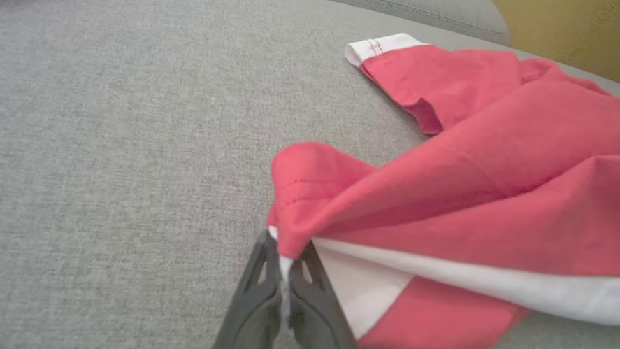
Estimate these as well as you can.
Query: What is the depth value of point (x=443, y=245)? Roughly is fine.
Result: 0.12 metres
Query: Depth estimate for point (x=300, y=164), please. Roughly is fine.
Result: 0.11 metres
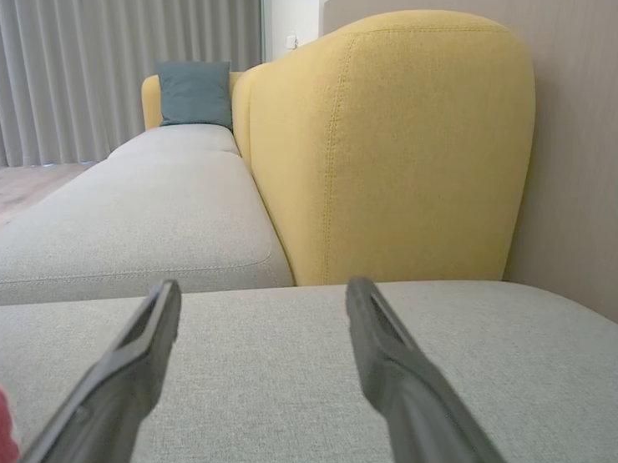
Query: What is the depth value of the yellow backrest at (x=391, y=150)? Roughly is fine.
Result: 0.55 metres
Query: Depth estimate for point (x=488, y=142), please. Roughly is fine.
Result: 0.57 metres
